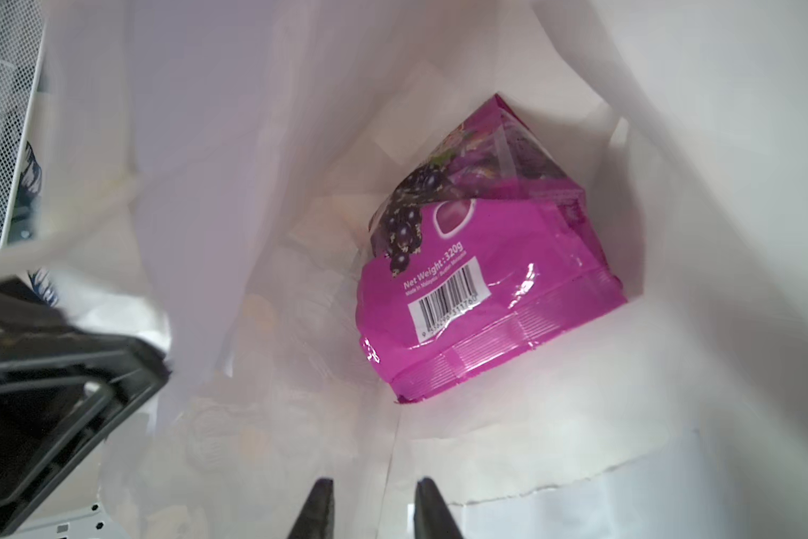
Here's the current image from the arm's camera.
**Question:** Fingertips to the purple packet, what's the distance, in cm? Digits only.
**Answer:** 11.8

